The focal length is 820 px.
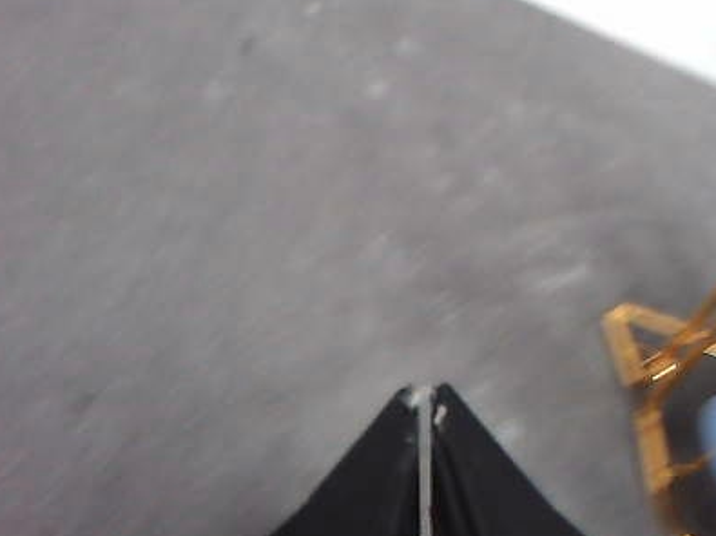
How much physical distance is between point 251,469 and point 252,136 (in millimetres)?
187

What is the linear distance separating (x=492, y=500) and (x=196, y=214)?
271 mm

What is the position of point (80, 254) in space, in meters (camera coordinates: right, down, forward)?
(-0.098, -0.005, 0.304)

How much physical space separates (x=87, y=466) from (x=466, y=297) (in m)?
0.182

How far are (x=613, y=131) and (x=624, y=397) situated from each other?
28.4 centimetres

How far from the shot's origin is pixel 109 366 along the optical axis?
0.273m

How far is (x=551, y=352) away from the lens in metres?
0.365

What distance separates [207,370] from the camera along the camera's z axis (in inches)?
11.29

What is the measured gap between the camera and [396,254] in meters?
0.374

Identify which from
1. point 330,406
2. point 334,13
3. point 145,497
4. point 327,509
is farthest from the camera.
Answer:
point 334,13

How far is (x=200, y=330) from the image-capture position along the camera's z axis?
0.978ft

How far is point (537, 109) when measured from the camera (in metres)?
0.562

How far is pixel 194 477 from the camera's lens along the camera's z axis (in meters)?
0.256

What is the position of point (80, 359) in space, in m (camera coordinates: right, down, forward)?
(-0.087, 0.029, 0.272)

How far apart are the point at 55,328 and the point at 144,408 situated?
0.132 ft

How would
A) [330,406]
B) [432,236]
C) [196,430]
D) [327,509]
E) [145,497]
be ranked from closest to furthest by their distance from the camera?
[327,509]
[145,497]
[196,430]
[330,406]
[432,236]

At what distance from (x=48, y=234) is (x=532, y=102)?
0.367m

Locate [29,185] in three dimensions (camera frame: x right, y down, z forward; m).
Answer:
(-0.122, -0.031, 0.320)

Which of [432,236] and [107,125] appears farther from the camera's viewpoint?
[432,236]

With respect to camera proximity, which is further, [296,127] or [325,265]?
[296,127]

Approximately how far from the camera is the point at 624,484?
1.057ft

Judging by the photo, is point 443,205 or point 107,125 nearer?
point 107,125

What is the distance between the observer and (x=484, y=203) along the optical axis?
44.0cm
